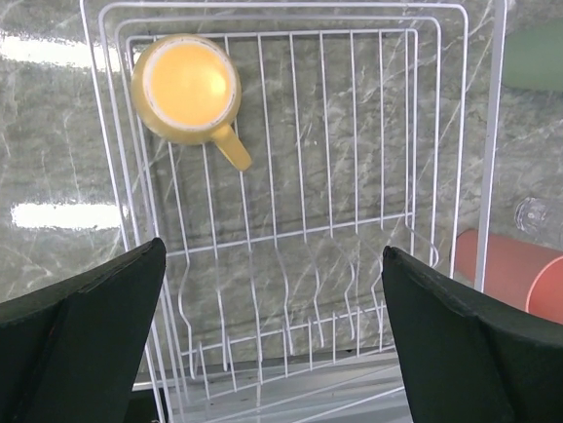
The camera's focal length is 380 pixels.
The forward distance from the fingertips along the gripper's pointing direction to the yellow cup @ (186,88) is 12.2 cm.
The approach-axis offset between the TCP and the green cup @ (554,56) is 26.9 cm.
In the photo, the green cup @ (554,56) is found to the right of the gripper.
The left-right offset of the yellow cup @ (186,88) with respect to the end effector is 5.8 cm to the left.
